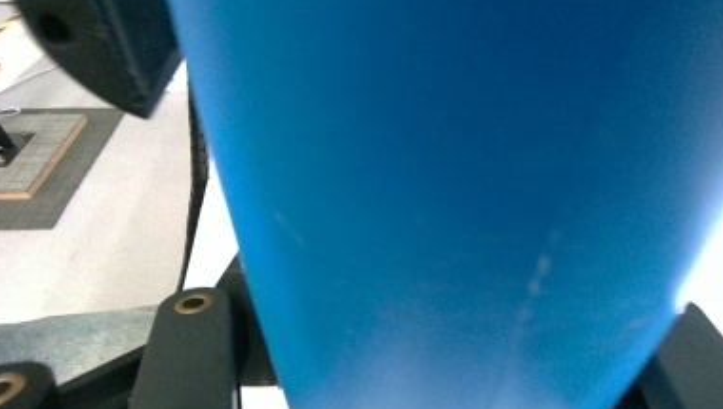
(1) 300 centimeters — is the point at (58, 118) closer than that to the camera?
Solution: yes
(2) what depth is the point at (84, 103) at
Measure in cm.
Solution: About 151.9 centimeters from the camera.
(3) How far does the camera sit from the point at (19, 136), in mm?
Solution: Approximately 1343 millimeters.
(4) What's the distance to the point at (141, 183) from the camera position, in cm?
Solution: Roughly 123.2 centimeters.
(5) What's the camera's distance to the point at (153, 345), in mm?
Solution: Roughly 68 millimeters from the viewpoint.
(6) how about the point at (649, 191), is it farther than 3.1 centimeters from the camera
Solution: yes
